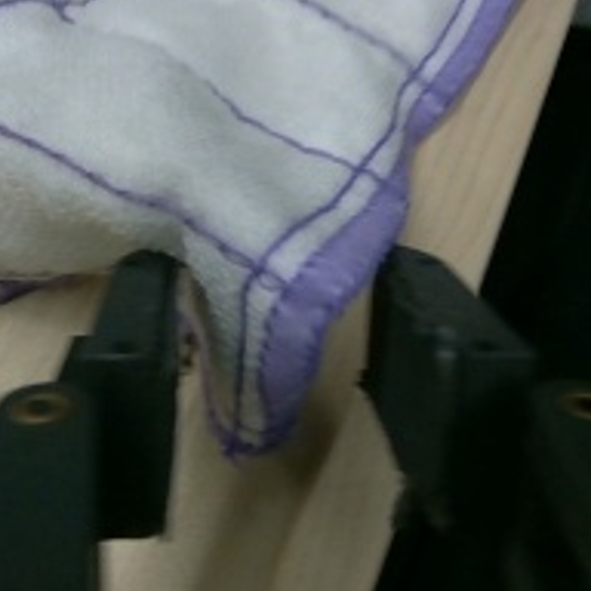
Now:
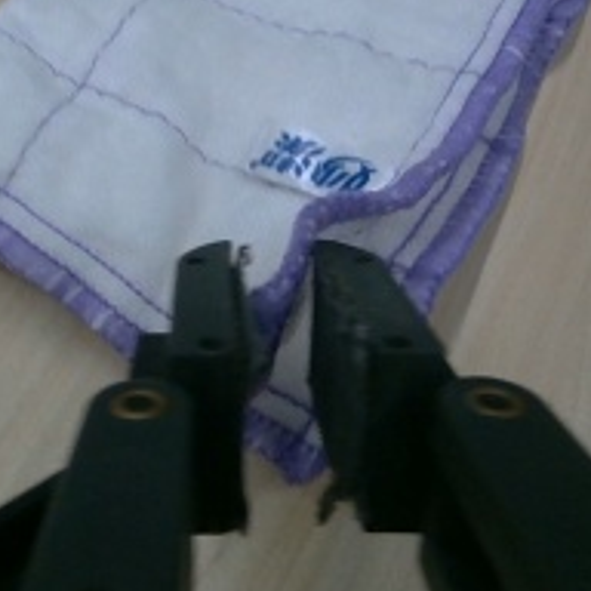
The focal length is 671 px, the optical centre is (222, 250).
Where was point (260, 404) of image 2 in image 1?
hidden
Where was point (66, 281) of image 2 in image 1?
moved
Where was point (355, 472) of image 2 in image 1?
on the gripper
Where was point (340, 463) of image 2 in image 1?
on the gripper
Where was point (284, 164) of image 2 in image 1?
moved
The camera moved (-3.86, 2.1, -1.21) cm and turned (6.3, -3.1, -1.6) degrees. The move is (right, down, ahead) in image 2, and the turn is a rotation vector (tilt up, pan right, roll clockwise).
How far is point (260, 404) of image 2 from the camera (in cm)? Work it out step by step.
Match in image 1: hidden, so can't triangulate
Depth ≈ 10.7 cm
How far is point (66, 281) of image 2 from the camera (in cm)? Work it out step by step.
Match in image 1: it moved, so can't triangulate
Depth ≈ 13.7 cm
